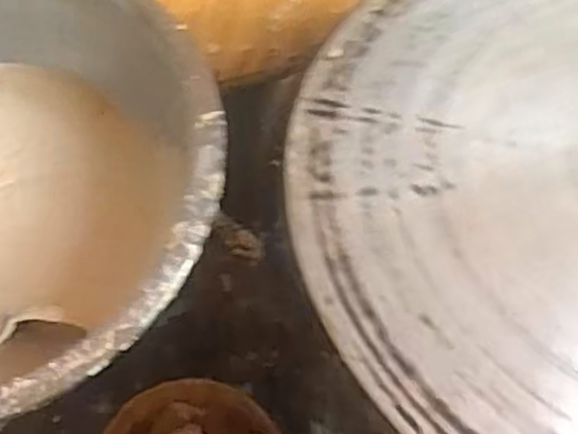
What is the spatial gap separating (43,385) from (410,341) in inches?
11.22

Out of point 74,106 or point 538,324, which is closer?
point 538,324

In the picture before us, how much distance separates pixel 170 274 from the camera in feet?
2.108

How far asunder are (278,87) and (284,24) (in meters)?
0.096

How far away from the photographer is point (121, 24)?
85.1 centimetres

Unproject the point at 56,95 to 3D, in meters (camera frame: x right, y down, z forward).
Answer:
(-0.285, -0.150, 0.900)

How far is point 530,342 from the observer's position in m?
0.592

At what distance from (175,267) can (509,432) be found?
279mm

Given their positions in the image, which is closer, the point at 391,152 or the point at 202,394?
the point at 391,152

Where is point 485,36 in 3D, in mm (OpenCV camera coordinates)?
(179, -169, 742)

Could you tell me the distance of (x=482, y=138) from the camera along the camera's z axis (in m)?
0.677

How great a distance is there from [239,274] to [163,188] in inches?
20.92

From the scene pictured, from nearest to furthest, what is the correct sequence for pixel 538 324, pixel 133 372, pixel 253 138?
1. pixel 538 324
2. pixel 253 138
3. pixel 133 372

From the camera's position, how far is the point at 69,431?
1232 mm

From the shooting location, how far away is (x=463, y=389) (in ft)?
1.876

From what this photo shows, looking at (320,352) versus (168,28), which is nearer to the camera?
(168,28)

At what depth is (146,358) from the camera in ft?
4.307

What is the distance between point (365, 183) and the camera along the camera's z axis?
2.140 ft

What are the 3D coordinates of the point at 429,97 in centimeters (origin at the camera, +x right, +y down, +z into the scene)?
(12.2, -10.7, 70.0)

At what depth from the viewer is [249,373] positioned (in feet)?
4.362

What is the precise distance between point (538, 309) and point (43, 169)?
0.544m

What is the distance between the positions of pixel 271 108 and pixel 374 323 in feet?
1.414

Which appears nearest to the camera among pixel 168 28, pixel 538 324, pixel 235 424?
pixel 538 324
